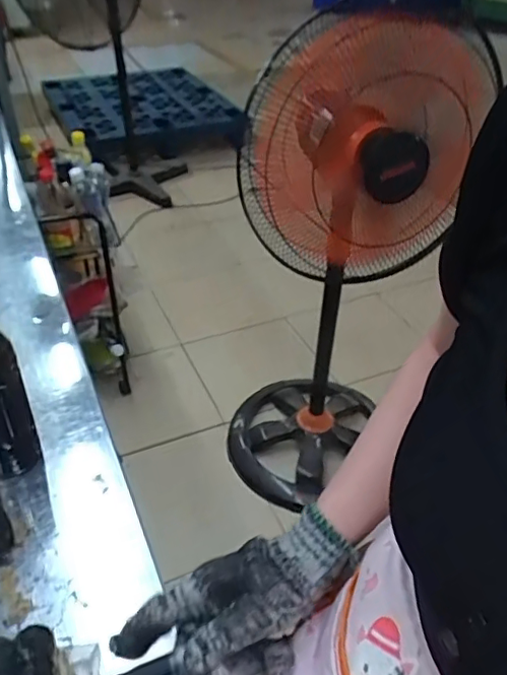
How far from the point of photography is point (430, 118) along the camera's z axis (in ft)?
3.08

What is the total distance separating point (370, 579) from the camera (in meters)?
0.39

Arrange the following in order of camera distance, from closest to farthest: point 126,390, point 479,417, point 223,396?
point 479,417 < point 126,390 < point 223,396

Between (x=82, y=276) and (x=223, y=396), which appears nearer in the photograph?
(x=82, y=276)

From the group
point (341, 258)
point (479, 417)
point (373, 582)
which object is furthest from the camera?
point (341, 258)

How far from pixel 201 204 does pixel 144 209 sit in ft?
0.84

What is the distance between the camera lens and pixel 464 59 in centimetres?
93.0

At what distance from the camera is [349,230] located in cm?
114.3

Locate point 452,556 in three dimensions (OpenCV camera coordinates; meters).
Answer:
(0.089, 0.098, 0.254)

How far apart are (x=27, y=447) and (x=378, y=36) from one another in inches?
30.23

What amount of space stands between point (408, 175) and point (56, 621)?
30.79 inches

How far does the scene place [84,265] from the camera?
58.65 inches

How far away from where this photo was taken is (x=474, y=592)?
9.24 inches

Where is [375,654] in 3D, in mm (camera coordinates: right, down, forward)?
(74, 191, 342)

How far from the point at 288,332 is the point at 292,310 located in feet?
0.25

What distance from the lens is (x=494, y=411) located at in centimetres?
25.5

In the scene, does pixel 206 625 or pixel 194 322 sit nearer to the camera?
pixel 206 625

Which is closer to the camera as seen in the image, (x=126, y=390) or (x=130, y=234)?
(x=126, y=390)

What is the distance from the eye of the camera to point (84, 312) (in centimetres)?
160.8

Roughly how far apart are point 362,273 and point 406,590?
32.33 inches

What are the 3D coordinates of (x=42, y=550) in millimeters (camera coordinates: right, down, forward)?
(-202, 204, 542)

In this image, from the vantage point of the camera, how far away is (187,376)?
72.31 inches

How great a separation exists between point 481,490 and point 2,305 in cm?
77.6
